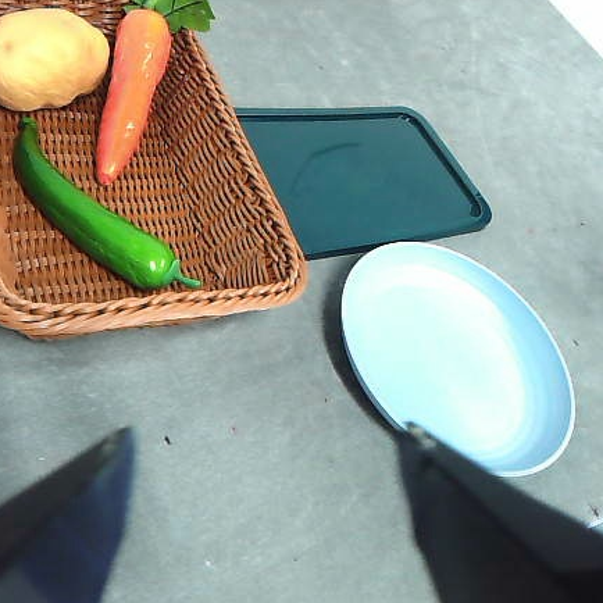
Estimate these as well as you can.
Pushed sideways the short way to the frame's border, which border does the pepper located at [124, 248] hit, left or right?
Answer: left
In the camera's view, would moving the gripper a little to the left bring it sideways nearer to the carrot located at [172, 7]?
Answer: yes
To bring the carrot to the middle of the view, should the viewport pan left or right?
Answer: left
